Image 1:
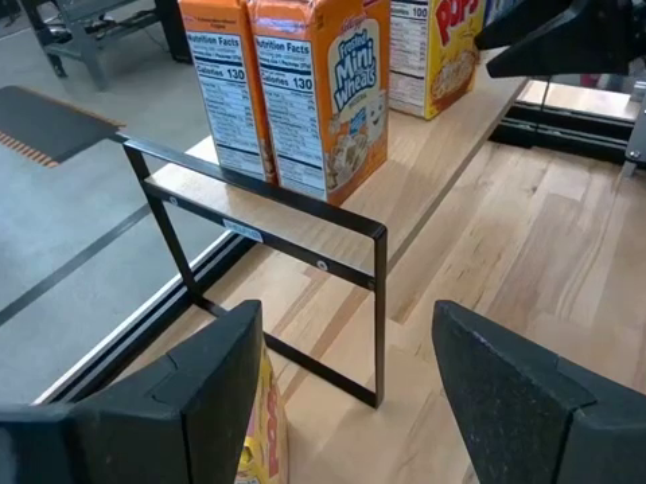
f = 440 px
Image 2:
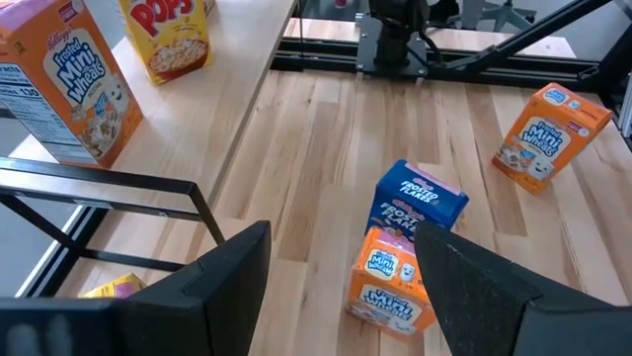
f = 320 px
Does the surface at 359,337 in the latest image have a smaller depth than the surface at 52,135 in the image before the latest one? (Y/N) Y
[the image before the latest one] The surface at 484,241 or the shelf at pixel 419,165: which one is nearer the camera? the shelf at pixel 419,165
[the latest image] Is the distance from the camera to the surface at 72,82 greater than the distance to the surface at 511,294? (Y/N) Y
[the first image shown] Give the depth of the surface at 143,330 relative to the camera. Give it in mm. 390 millimeters
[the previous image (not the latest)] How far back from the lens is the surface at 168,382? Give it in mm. 64 millimeters
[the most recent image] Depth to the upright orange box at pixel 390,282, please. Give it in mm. 242 millimeters
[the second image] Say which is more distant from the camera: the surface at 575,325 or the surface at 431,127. the surface at 431,127
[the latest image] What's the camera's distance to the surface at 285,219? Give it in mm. 414 millimeters
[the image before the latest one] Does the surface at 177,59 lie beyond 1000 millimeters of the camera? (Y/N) Y
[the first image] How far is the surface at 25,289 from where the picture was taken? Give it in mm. 1668 millimeters
